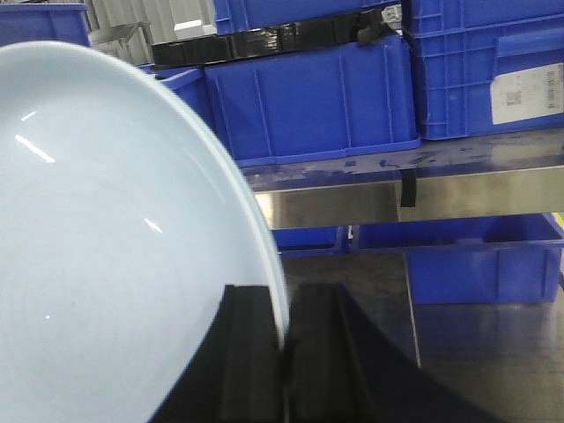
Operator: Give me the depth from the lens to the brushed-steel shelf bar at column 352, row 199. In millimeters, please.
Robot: 563 millimeters
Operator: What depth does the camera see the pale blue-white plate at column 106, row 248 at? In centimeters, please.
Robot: 15.3 centimeters
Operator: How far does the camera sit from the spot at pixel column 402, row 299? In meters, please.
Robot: 0.483 meters
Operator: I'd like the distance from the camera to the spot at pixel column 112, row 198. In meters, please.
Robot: 0.152 meters
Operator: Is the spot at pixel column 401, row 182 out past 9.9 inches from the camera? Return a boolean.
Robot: true
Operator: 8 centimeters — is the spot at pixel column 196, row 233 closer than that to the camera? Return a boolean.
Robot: false
